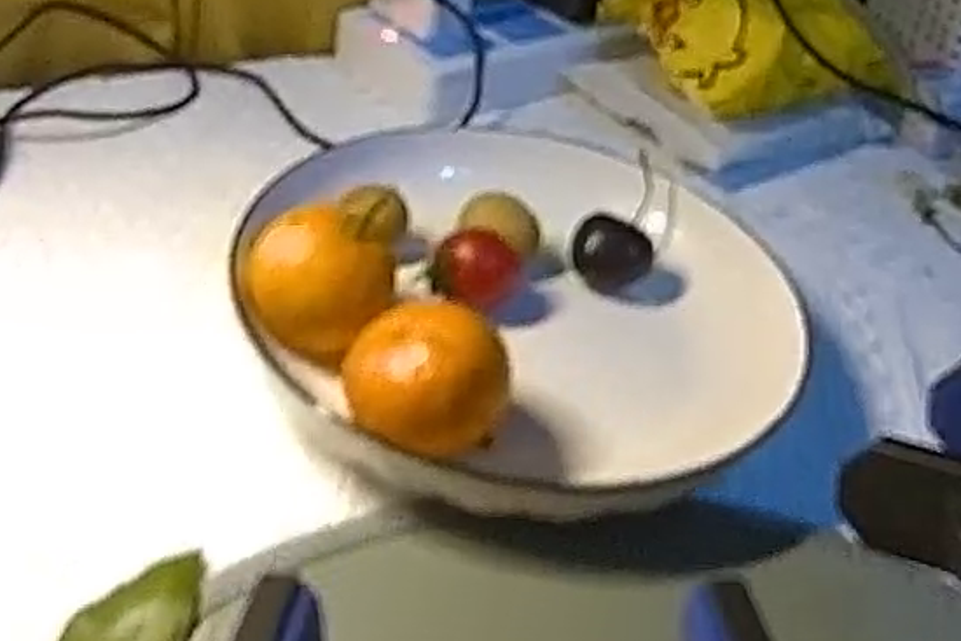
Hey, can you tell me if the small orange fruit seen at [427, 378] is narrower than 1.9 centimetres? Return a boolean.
False

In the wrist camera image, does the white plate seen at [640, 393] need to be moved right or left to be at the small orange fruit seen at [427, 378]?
Left.

